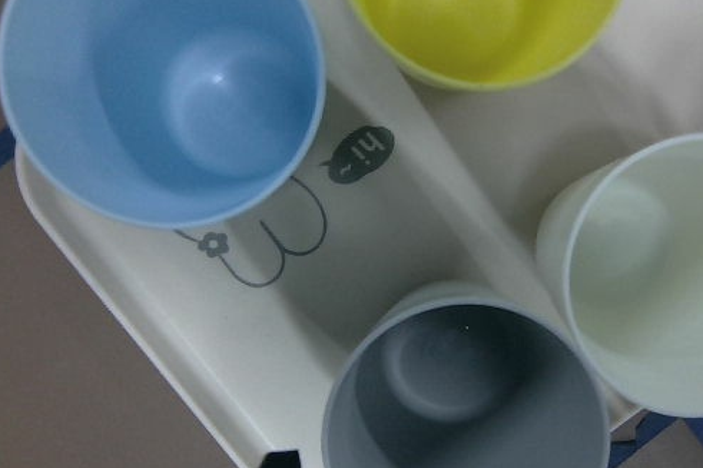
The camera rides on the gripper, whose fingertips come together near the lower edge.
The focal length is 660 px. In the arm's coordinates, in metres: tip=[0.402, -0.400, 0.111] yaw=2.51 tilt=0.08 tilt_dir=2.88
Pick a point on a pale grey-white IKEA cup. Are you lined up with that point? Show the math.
Pale grey-white IKEA cup: at (689, 258)
Going straight down, the gripper lands at: (461, 347)
Offset right in the image: about 0.086 m
Offset up in the image: about 0.037 m
Image right, in the arm's axes = (cos(yaw), sin(yaw)) = (cos(2.51), sin(2.51)) = (-0.807, 0.590)
Image up, in the arm's axes = (-sin(yaw), cos(yaw)) = (-0.590, -0.807)
Move = offset right * image right + offset up * image up = 0.086 * (-0.807, 0.590) + 0.037 * (-0.590, -0.807) = (-0.091, 0.021) m
Goal = tip + move = (0.402, -0.400) + (-0.091, 0.021) = (0.311, -0.379) m
Distance to move = sqrt((-0.091)^2 + 0.021^2) = 0.093 m
Lined up (within 0.02 m)? 0.093 >= 0.02, so no
